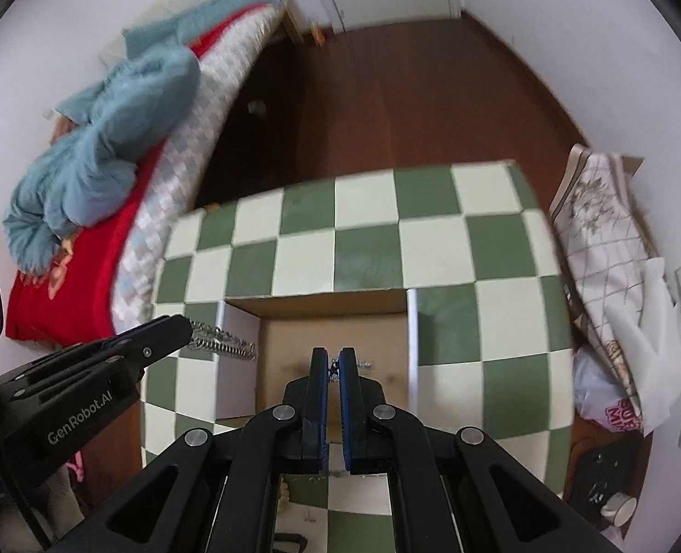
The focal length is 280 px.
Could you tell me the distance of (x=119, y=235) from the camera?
0.426m

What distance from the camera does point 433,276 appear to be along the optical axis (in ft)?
0.929

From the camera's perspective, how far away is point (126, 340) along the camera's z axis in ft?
0.354

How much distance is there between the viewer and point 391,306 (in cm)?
25.9

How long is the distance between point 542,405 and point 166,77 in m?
0.810

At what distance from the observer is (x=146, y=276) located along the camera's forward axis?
0.433 meters

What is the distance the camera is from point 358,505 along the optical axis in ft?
0.717

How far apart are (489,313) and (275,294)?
0.237 metres

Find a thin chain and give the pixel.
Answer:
(361, 365)

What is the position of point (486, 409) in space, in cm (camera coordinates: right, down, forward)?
(14.0, 12.5, 22.3)

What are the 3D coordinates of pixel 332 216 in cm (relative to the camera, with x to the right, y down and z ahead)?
(-0.9, -7.4, 34.3)

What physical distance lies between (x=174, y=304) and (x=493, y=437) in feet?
1.457

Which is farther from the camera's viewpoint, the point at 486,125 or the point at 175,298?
the point at 486,125

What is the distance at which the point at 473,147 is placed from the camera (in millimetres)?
839

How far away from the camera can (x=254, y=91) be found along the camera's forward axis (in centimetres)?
136.9

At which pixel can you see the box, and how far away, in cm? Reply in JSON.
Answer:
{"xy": [238, 366], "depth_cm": 26.9}

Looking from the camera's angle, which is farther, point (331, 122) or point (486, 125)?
point (331, 122)

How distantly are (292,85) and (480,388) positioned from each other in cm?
161.3

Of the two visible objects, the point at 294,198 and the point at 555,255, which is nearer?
the point at 555,255
